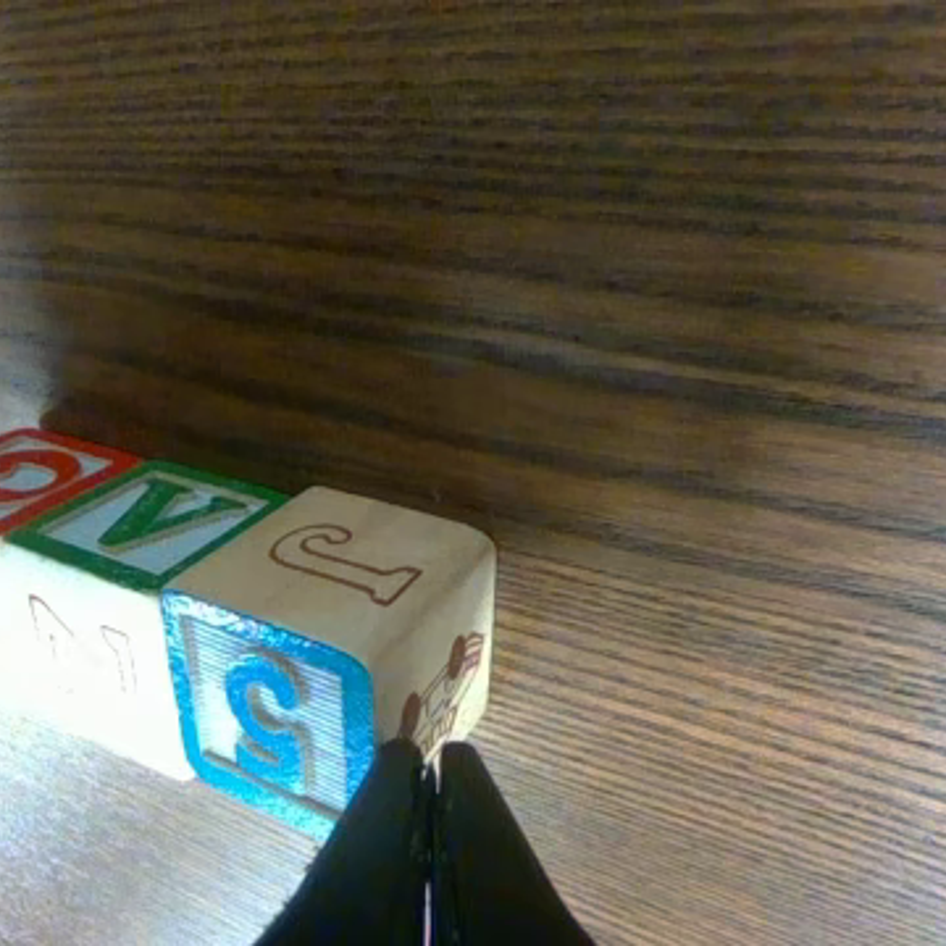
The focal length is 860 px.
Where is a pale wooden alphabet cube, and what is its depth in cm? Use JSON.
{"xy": [329, 621], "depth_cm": 9.5}
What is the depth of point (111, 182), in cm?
12.1
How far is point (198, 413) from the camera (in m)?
0.130
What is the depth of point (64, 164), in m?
0.124
